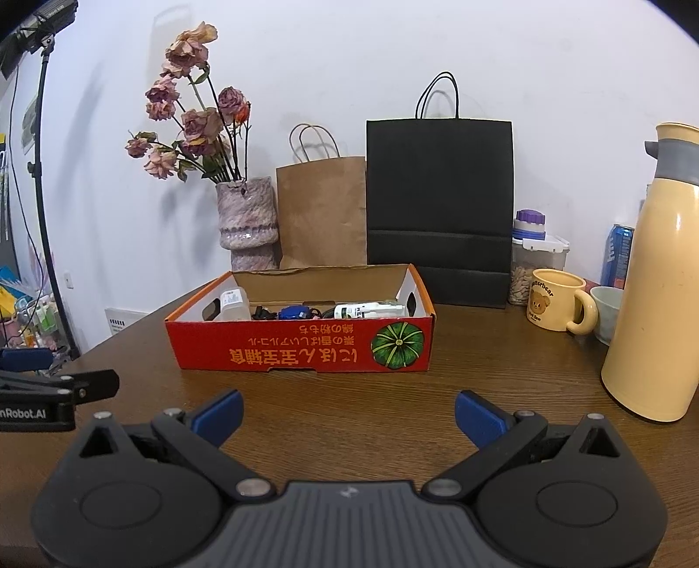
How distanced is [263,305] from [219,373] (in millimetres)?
230

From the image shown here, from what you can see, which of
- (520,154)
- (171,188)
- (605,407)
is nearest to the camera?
(605,407)

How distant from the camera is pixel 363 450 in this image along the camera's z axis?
0.859ft

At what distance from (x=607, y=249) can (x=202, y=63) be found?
84.7 centimetres

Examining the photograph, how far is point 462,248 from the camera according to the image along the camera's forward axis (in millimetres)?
523

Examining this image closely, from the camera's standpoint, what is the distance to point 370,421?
0.977 feet

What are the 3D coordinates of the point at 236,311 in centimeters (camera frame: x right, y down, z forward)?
(-15.7, -0.5, 42.6)

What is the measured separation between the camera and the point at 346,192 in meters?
0.599

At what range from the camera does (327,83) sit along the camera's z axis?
57.0cm

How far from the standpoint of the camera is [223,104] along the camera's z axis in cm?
45.6

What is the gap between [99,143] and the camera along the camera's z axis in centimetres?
81.3

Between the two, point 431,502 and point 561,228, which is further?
point 561,228

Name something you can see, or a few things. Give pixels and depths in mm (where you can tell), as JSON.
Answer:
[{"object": "white container", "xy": [234, 304], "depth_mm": 427}, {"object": "yellow bear mug", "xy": [556, 306], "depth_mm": 425}, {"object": "black paper bag", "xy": [439, 209], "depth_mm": 514}, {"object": "red cardboard box", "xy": [301, 350], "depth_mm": 366}, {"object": "brown paper bag", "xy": [320, 212], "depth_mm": 625}, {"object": "cream thermos", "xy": [659, 280]}]

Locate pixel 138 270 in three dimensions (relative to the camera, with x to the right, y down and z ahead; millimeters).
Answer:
(-751, -158, 963)

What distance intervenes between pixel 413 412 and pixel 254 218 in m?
0.512

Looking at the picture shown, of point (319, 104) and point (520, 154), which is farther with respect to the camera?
point (319, 104)

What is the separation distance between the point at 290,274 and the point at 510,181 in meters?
0.413

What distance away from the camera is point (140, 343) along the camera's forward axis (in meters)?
0.470
